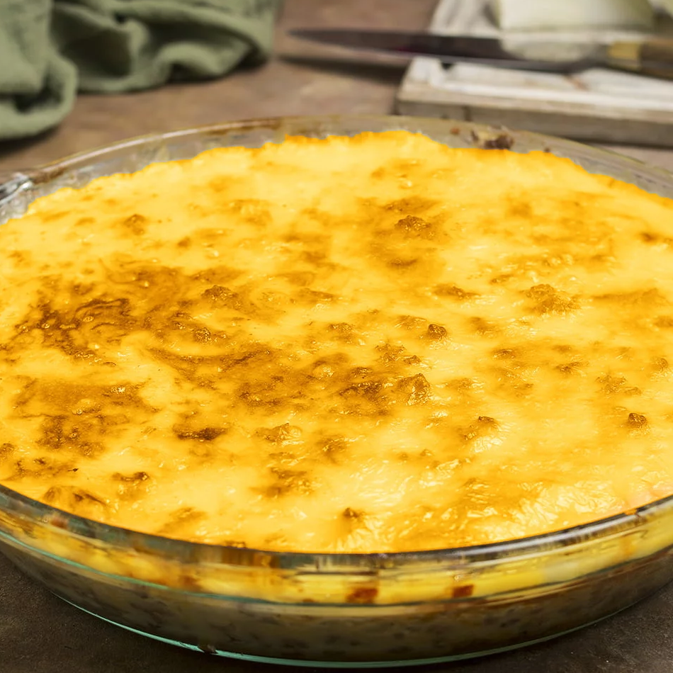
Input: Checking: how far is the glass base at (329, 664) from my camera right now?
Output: 0.400 metres, roughly.
